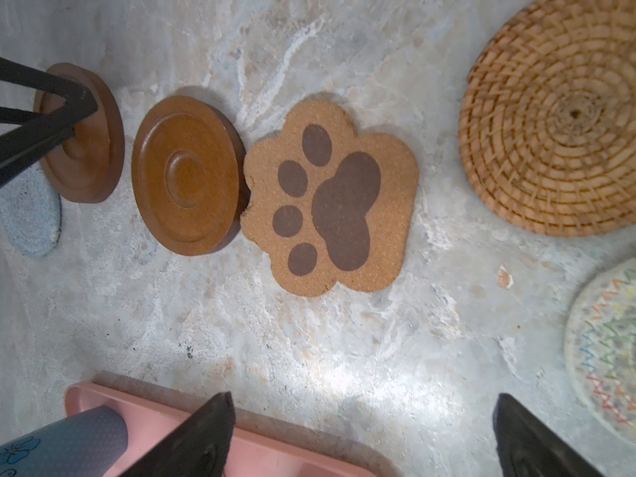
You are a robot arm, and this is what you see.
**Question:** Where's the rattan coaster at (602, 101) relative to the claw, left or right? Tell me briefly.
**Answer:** Should be right.

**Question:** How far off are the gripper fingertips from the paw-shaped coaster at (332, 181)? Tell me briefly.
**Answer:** Around 12.2 centimetres, I'd say.

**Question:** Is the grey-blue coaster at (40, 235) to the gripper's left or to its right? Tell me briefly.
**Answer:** Left, as far as I can tell.

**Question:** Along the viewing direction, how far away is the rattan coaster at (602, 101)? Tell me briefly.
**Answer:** Looks like 12.3 centimetres.

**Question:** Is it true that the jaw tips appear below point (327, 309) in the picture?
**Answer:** Yes.

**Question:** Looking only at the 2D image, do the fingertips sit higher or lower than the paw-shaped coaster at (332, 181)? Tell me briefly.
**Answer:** The fingertips are lower in the 2D image.

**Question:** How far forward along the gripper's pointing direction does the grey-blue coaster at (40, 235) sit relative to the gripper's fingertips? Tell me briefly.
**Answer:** Still 20.5 centimetres.

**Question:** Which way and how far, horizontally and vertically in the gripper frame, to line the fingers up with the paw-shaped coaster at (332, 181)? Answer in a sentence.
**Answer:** Move 1.3 centimetres left and 5.1 centimetres up.

